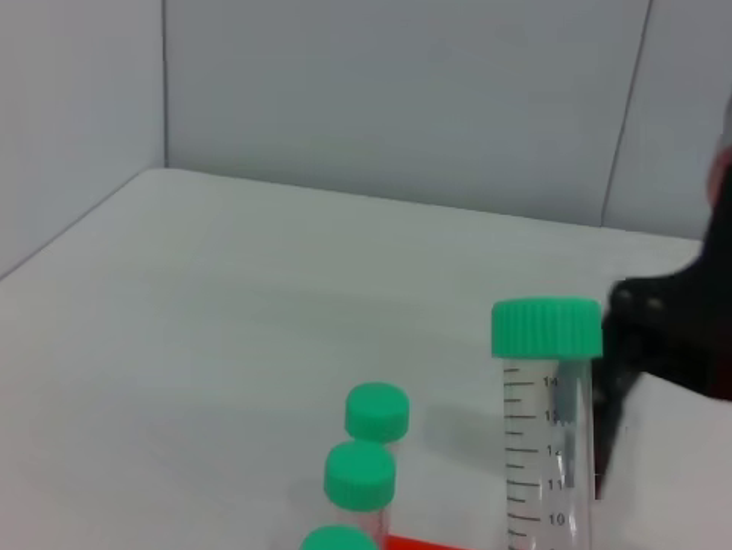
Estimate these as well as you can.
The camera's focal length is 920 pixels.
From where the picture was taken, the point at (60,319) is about 55.4 cm away.
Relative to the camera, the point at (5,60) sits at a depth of 55.2 cm.
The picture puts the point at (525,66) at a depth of 75.1 cm.
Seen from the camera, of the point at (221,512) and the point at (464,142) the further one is the point at (464,142).
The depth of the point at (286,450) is 46.3 cm.
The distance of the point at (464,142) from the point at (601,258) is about 15.1 cm.
